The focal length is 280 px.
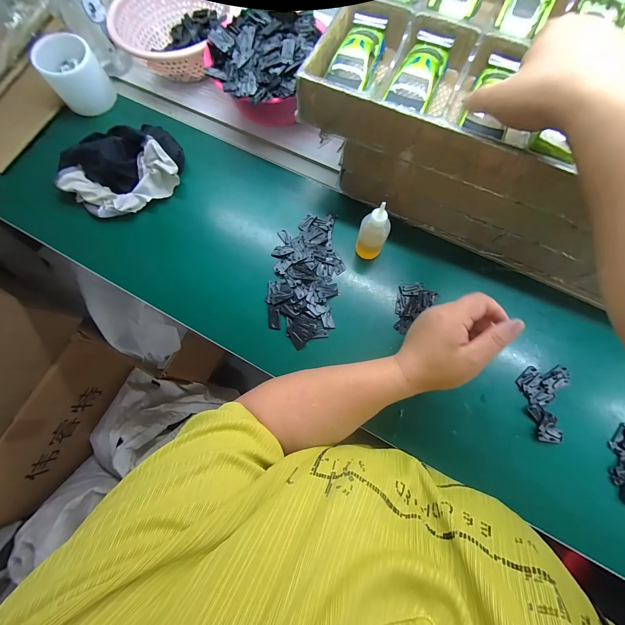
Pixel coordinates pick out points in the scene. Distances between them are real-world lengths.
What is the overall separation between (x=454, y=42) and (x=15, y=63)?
0.731 meters

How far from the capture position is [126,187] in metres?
0.432

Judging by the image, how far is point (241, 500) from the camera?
7.78 inches

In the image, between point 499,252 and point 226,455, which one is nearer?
point 226,455

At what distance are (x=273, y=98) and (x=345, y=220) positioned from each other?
0.636ft

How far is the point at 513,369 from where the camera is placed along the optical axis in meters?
0.370

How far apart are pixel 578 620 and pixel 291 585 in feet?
0.571

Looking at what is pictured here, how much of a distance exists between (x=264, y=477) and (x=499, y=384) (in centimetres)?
32.1

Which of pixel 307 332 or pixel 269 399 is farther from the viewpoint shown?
pixel 307 332

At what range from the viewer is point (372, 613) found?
0.160 meters

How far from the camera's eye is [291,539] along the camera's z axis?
180 millimetres

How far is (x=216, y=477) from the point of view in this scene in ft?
0.689

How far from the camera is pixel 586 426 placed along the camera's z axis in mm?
345

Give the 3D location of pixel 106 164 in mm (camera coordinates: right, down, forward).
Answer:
(-314, -226, 423)

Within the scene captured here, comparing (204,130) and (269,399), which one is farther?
(204,130)

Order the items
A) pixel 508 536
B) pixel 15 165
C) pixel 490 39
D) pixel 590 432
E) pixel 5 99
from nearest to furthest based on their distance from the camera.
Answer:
pixel 508 536 < pixel 490 39 < pixel 590 432 < pixel 15 165 < pixel 5 99

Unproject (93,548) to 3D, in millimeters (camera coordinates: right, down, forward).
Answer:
(-117, 126, 149)

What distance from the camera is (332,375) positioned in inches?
12.51

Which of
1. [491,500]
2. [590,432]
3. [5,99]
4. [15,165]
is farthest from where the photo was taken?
[5,99]

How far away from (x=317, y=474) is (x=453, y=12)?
582 mm

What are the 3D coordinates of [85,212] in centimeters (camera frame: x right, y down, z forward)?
(-35.6, -15.6, 43.6)

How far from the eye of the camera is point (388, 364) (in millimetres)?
308

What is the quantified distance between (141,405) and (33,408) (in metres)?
0.243
